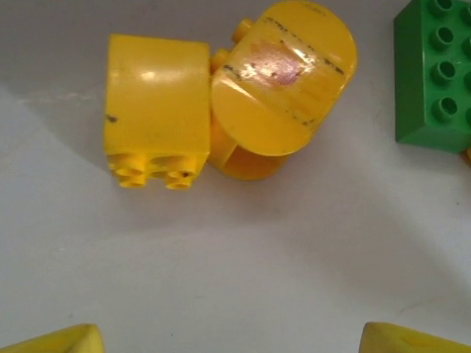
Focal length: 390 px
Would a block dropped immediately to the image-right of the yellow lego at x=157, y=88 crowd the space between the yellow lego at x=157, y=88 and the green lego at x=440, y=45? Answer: Yes.
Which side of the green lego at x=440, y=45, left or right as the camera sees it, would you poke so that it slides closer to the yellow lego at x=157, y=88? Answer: Right.
